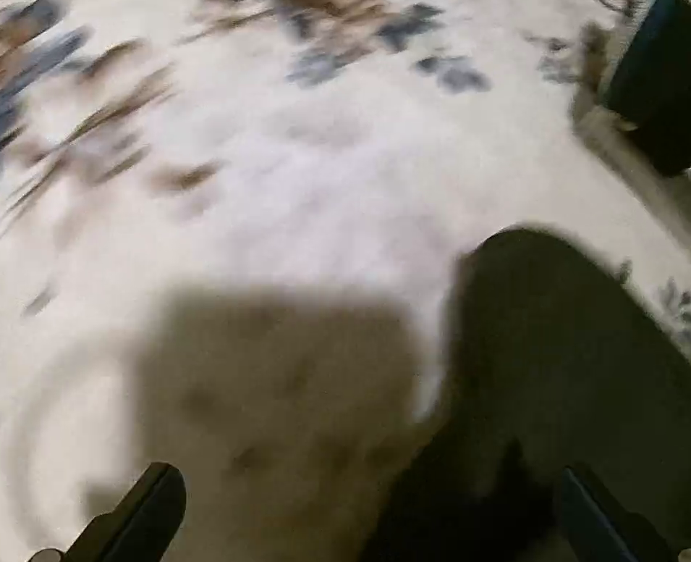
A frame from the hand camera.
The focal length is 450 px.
Operator: What depth would a depth sensor at the camera report for the white floral bedspread at (236, 149)? Reply in plain English.
Robot: 19.7 centimeters or so.
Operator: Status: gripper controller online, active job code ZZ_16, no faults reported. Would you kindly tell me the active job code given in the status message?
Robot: The active job code is ZZ_16.
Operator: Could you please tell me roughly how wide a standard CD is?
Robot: A standard CD is 12 centimetres in diameter.
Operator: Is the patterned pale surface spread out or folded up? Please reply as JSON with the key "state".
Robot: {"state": "spread out"}
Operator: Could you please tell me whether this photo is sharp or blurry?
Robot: Blurry
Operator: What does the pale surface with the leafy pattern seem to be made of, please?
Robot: Fabric
